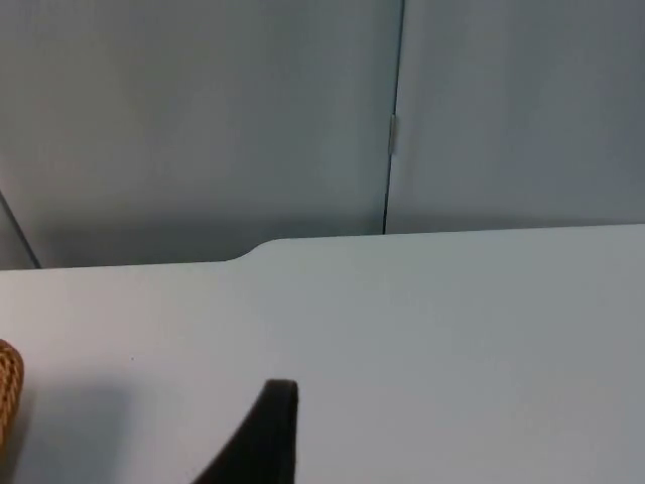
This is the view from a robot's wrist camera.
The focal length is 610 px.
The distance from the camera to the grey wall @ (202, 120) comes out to 58.4 cm.
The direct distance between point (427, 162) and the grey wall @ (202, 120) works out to 22.6 cm.
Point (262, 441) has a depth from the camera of 9.0 cm.
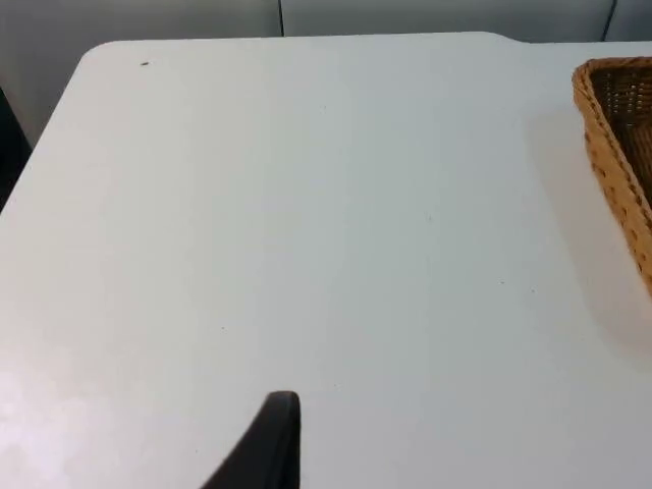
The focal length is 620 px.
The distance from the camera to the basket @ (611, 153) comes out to 50.5 cm.
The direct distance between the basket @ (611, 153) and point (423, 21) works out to 36.2 cm.
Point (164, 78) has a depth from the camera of 70.3 cm.
